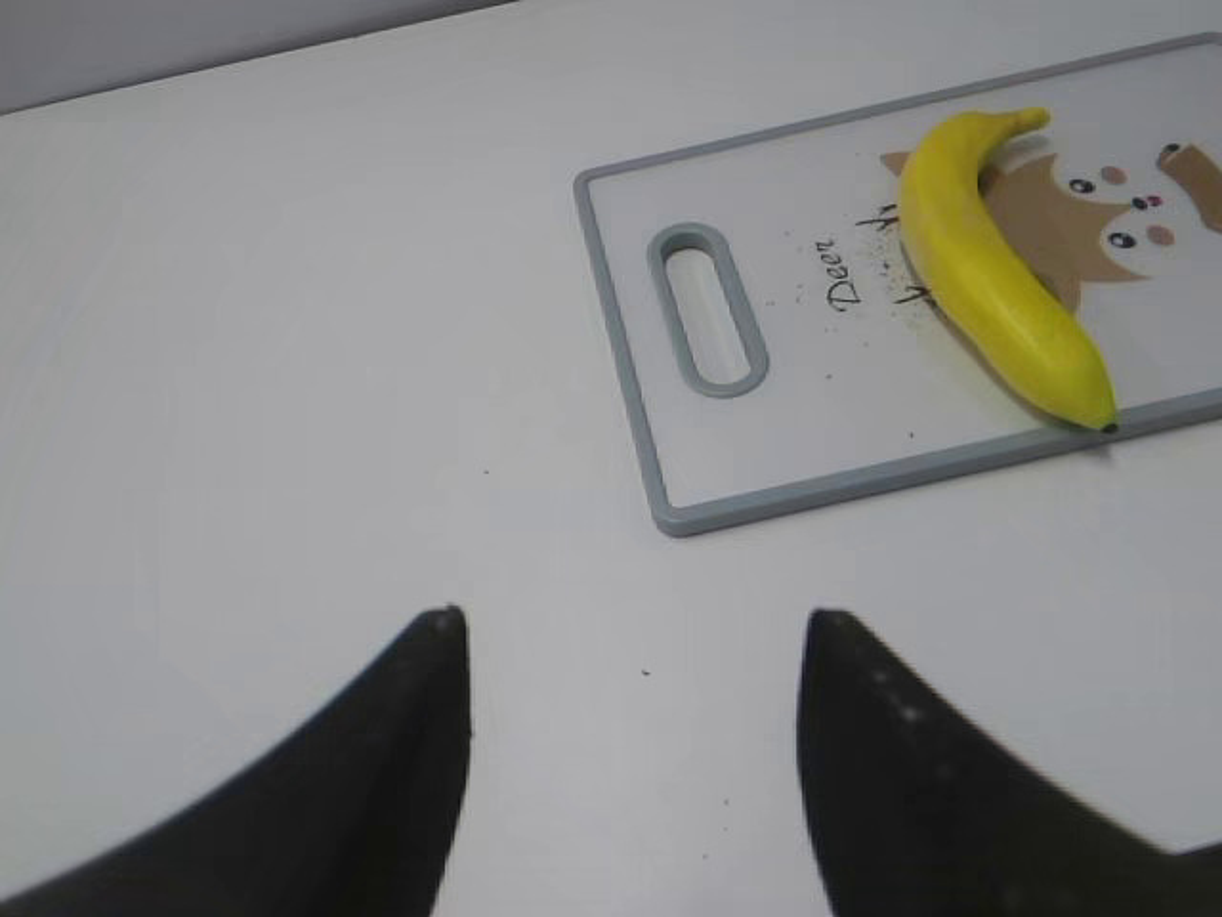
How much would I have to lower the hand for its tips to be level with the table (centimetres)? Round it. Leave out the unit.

22

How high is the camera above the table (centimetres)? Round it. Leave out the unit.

34

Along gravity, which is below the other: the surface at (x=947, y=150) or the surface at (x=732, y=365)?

surface at (x=732, y=365)

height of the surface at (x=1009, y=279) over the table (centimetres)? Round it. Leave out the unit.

4

